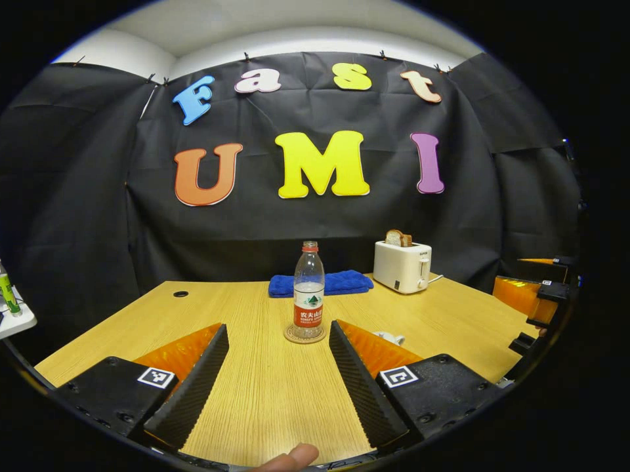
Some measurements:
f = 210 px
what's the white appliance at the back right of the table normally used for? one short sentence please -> it's normally used for toasting slices of bread.
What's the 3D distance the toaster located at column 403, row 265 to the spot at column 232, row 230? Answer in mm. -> 579 millimetres
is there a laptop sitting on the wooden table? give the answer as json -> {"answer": "no"}
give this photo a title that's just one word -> workbench
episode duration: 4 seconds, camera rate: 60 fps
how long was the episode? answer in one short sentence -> the episode was 4 seconds long.
